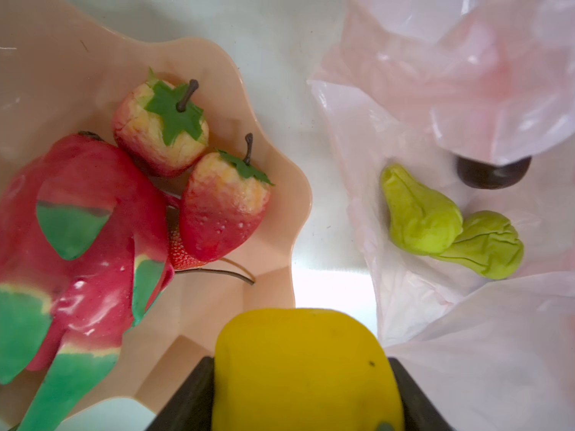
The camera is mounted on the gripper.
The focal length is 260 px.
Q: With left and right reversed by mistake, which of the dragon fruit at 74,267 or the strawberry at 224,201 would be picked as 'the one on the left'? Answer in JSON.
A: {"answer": "the strawberry"}
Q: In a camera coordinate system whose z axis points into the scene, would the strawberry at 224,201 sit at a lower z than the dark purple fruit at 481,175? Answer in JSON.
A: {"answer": "yes"}
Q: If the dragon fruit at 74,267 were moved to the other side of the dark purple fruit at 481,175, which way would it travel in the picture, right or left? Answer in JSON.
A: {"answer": "right"}
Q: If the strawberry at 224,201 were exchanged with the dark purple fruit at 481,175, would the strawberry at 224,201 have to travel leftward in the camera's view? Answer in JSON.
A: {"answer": "no"}
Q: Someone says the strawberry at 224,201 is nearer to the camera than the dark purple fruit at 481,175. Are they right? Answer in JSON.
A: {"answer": "yes"}
